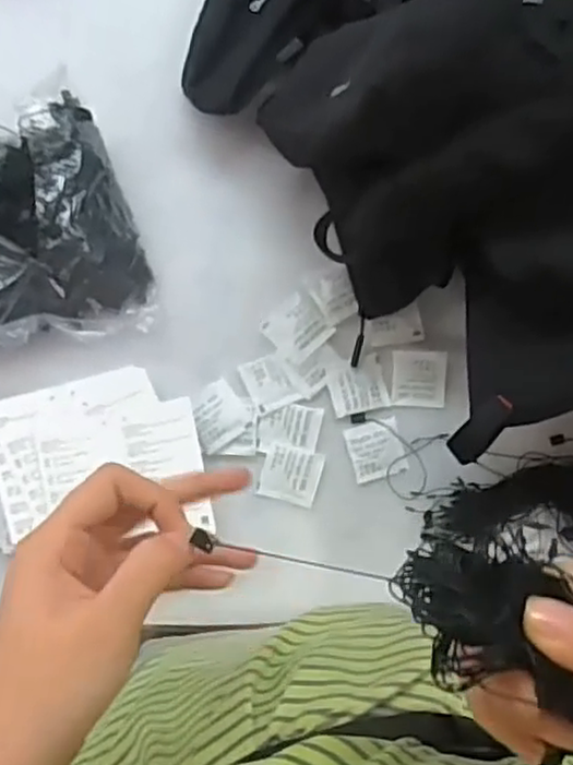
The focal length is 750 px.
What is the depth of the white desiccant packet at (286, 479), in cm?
52.9
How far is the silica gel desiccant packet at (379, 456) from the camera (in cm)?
53.8
